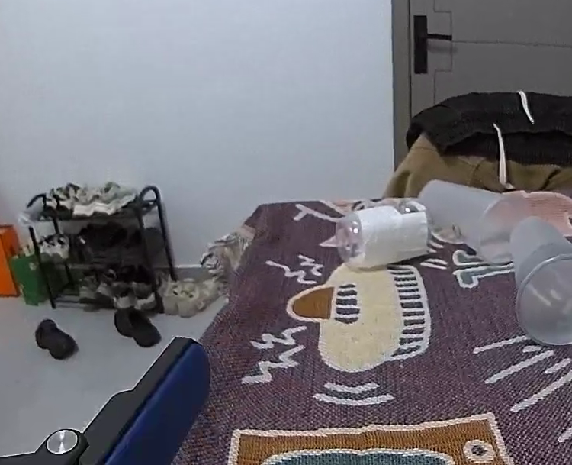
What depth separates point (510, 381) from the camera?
12.95 inches

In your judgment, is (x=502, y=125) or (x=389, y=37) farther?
(x=389, y=37)

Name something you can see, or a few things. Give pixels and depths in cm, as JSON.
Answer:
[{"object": "white-labelled bottle", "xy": [384, 234], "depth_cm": 52.9}, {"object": "shoe rack", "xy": [101, 246], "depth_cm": 196.2}]

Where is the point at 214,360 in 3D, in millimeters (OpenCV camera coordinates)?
(-60, 101, 364)

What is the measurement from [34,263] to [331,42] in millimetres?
1705

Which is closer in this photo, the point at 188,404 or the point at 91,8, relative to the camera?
the point at 188,404

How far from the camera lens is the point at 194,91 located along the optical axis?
6.209ft

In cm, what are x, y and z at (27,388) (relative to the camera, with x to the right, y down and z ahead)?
(-102.6, 59.0, 154.6)

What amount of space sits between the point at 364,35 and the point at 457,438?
5.675ft

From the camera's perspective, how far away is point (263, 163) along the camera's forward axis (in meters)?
1.972

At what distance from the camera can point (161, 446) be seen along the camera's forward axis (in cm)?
9.1

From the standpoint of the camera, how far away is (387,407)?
328 millimetres

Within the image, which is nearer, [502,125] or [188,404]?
[188,404]

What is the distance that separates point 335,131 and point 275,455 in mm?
1706

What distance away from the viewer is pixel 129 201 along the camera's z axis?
1895 mm

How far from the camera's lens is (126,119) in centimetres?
196.4

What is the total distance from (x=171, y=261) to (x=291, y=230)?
1606 millimetres

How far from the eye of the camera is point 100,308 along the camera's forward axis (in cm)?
208.4
